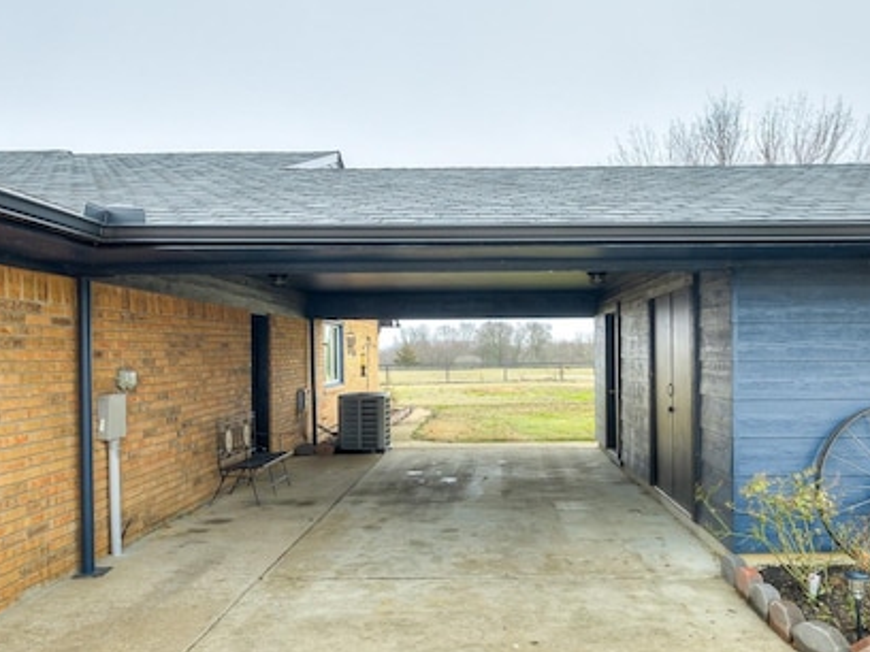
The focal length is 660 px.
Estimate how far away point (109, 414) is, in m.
4.820
